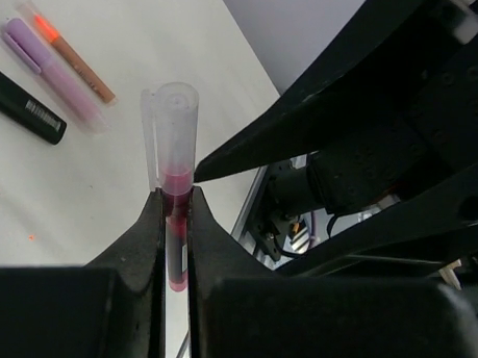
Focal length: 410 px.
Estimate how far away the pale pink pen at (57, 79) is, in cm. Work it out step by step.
True span ≈ 11.7 cm
Opposite edges: (7, 24), (103, 129)
Span in pixels = √((103 - 7)² + (129 - 24)²) = 142 px
Distance from the camera = focal length × true span / span in pixels = 410 × 11.7 / 142 = 33.8 cm
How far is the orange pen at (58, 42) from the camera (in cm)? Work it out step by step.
True span ≈ 11.8 cm
Opposite edges: (23, 4), (113, 102)
Span in pixels = √((113 - 23)² + (102 - 4)²) = 133 px
Distance from the camera = focal length × true span / span in pixels = 410 × 11.8 / 133 = 36.4 cm
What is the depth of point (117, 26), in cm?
45.5
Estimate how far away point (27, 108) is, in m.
0.311
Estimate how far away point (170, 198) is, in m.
0.130
